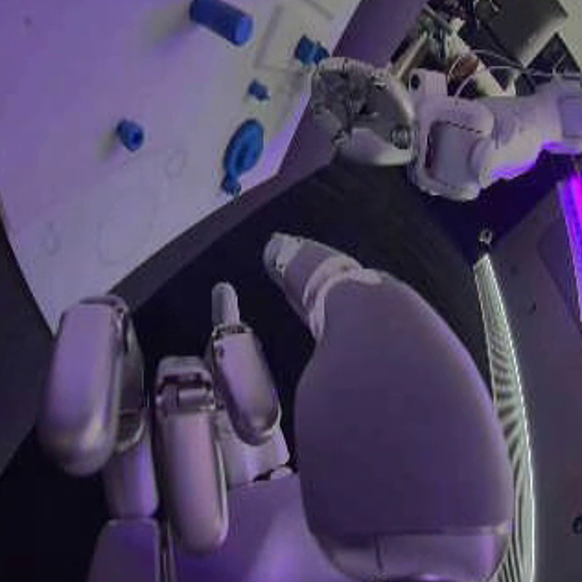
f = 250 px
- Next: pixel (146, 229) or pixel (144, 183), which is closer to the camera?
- pixel (144, 183)
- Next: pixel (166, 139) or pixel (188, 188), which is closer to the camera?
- pixel (166, 139)
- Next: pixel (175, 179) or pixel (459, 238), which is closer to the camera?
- pixel (175, 179)
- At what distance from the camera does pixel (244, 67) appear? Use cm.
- 20.1 centimetres
